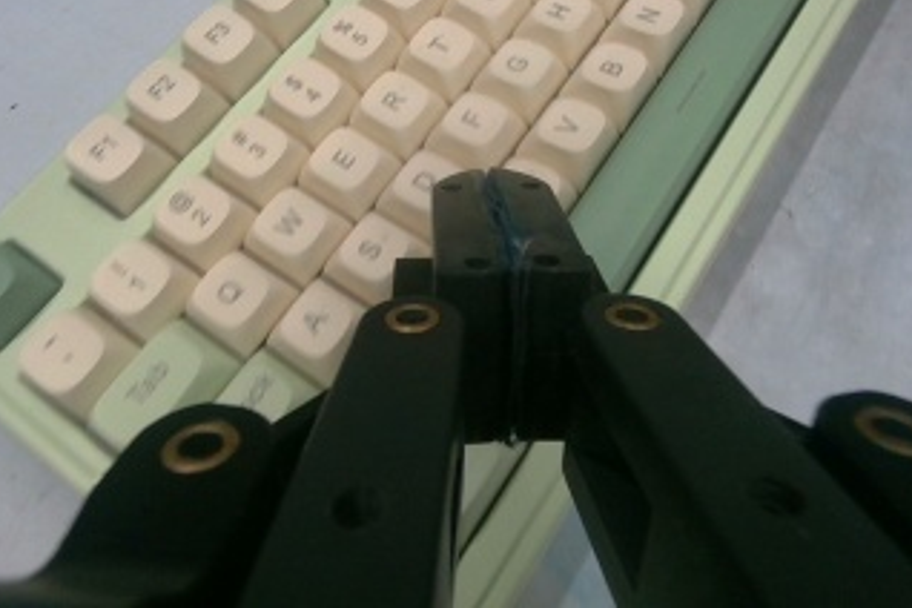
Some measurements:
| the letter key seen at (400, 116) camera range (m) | 0.142 |
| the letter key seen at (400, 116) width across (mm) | 16 |
